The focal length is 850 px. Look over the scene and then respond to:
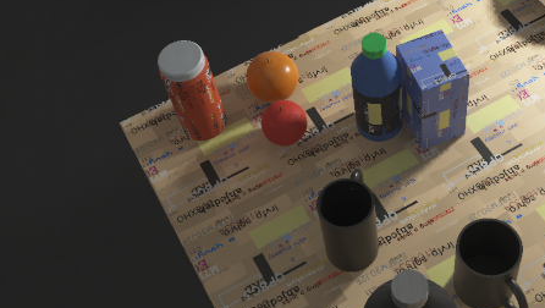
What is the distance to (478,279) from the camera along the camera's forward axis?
91.8 centimetres

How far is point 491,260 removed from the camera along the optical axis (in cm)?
101.4

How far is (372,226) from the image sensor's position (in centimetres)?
97.0

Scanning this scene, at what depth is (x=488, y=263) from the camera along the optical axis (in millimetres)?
1013

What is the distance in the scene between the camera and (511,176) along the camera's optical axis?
1075mm

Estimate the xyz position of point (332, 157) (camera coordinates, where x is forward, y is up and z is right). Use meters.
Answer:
(1.130, -0.004, 0.080)

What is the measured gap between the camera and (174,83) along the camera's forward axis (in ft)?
3.50

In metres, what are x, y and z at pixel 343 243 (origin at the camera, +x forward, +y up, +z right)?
(0.974, -0.103, 0.082)

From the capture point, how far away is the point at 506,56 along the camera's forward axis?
1177 millimetres

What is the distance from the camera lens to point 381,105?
3.488 feet

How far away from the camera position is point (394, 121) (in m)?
1.10
